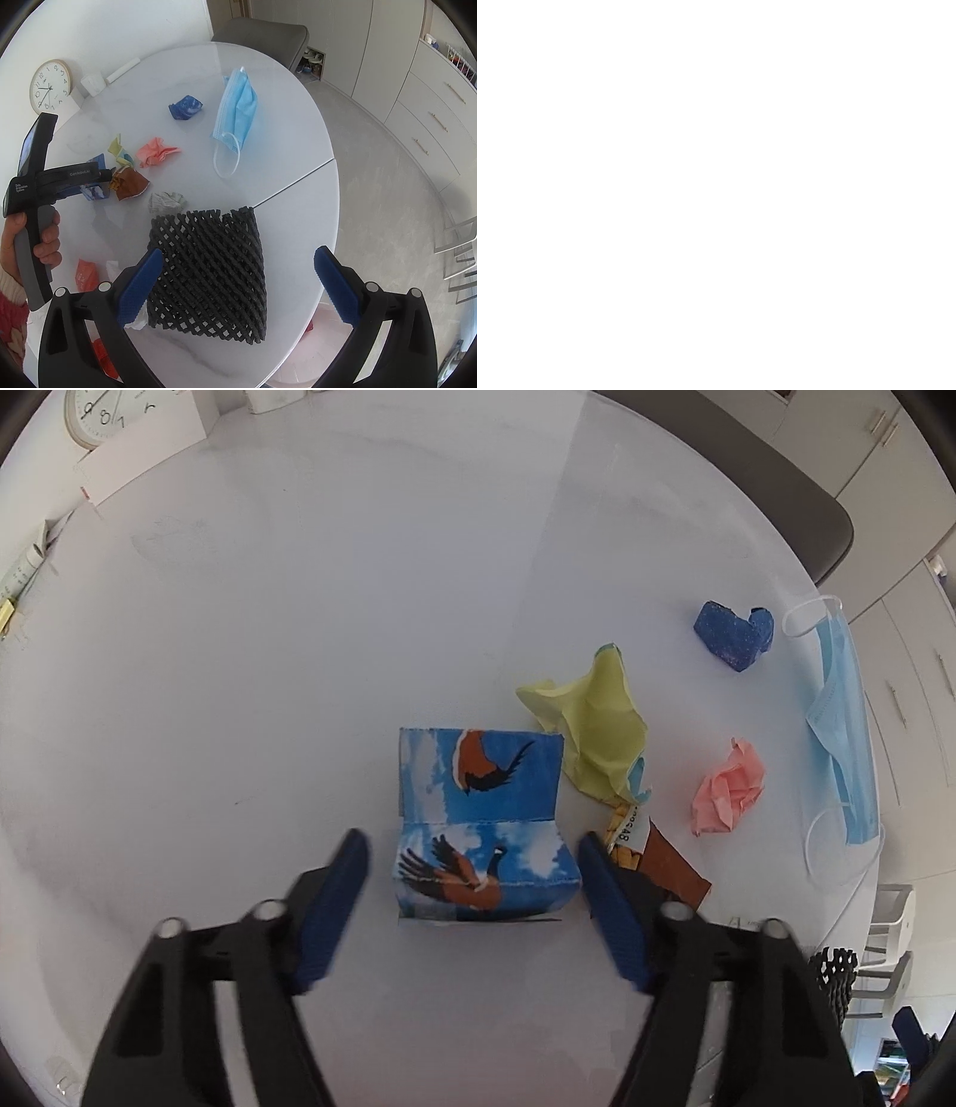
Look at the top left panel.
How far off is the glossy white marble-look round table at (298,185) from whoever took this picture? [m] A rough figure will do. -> 0.21 m from the camera.
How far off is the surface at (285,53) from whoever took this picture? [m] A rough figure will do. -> 0.35 m from the camera.
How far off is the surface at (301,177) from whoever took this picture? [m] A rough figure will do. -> 0.21 m from the camera.
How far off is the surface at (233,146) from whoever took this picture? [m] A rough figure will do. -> 0.21 m from the camera.
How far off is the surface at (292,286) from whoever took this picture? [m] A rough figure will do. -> 0.16 m from the camera.
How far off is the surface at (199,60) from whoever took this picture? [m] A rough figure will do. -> 0.41 m from the camera.
